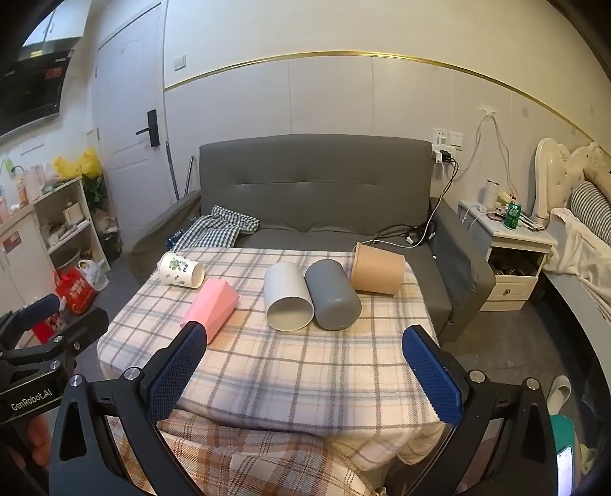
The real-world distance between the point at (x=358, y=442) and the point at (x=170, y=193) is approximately 1643 mm.
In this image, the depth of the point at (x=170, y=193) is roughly 1365 mm.
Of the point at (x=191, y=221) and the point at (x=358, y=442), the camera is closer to the point at (x=358, y=442).
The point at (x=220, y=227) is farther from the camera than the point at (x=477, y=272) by 474 mm.
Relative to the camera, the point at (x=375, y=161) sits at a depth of 941 mm.
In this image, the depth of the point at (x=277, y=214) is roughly 1118 mm.
